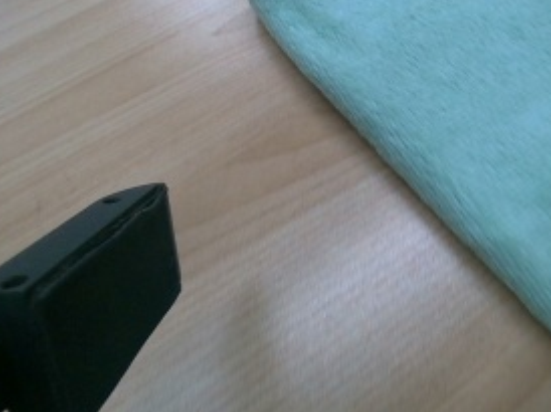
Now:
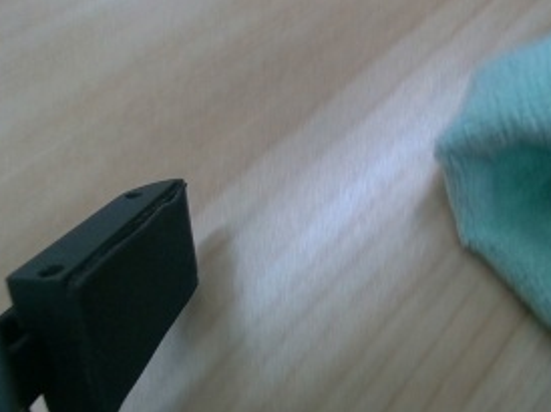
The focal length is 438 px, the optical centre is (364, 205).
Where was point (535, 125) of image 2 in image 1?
moved
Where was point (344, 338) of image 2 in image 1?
out of view
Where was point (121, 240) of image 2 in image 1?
on the gripper
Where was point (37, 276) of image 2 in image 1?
on the gripper
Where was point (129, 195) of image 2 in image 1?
on the gripper
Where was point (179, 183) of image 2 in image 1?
on the gripper
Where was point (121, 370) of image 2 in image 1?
on the gripper
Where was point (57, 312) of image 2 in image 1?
on the gripper
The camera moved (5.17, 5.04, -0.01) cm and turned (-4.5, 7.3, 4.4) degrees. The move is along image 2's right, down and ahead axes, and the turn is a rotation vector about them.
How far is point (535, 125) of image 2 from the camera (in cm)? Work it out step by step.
Same point in image 1: it moved, so can't triangulate
Depth ≈ 9.0 cm
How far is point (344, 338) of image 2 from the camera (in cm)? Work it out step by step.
Same point in image 1: out of view, so can't triangulate
Depth ≈ 10.1 cm
